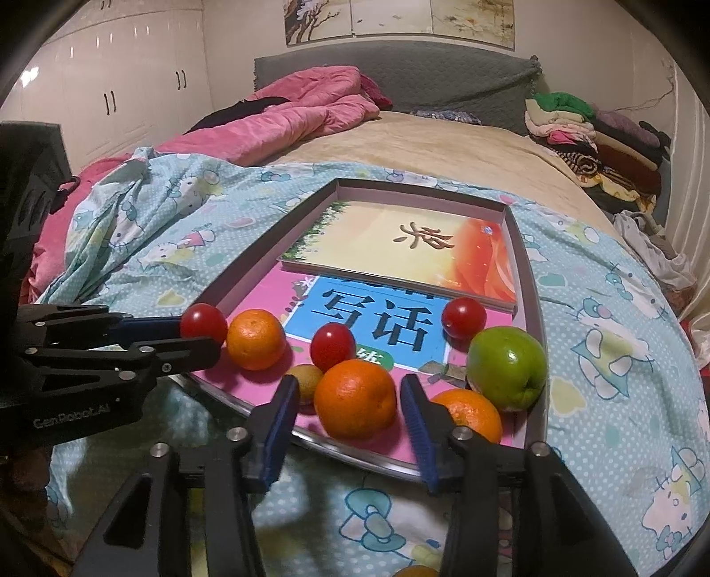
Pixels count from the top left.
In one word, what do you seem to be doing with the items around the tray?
Grasping

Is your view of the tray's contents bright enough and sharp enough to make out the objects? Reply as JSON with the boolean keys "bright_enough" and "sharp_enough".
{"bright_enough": true, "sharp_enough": true}

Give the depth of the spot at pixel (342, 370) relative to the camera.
Roughly 11.3 cm.

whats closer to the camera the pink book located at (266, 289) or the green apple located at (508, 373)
The green apple.

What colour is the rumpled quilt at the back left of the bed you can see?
Pink

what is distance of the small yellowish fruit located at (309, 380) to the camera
Roughly 13.8 cm.

